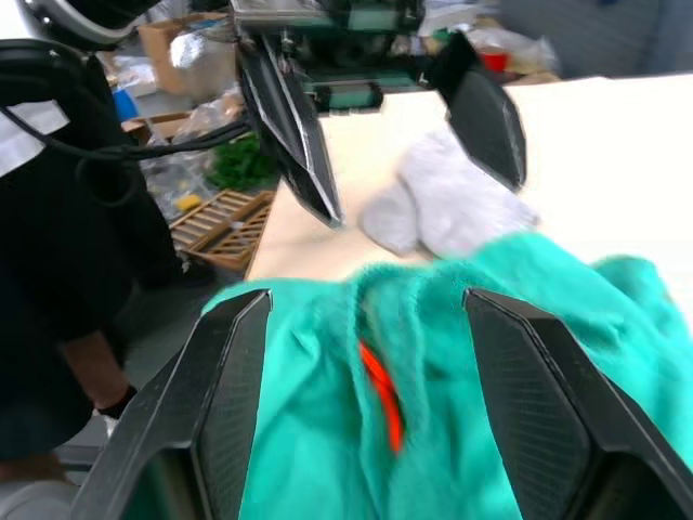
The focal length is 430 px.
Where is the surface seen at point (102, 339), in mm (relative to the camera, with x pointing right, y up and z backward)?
(-484, -162, -844)

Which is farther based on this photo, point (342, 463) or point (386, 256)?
point (386, 256)

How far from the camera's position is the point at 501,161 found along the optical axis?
16.9 centimetres

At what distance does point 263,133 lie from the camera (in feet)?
0.508

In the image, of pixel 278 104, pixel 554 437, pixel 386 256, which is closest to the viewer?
pixel 554 437

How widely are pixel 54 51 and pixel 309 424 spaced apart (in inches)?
9.89

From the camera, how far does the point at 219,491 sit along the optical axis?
0.211 feet

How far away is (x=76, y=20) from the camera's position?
0.784 feet

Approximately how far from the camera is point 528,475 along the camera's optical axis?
2.84 inches

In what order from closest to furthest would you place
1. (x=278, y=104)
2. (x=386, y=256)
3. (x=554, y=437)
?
(x=554, y=437), (x=278, y=104), (x=386, y=256)

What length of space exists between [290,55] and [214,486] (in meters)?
0.150

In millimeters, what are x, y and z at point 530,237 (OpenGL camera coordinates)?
(105, 12, -242)

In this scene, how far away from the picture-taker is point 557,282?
21.9 centimetres

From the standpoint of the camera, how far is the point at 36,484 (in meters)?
0.304

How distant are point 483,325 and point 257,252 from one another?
234mm

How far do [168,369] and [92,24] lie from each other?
10.29 inches

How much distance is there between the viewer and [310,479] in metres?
0.167

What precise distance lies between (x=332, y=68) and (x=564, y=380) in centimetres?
15.5

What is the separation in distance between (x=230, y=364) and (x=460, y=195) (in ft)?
1.022

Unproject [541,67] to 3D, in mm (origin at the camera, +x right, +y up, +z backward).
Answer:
(501, 486, -1079)

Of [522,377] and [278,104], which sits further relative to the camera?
[278,104]

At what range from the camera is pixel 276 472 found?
0.169m

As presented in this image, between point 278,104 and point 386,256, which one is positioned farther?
point 386,256
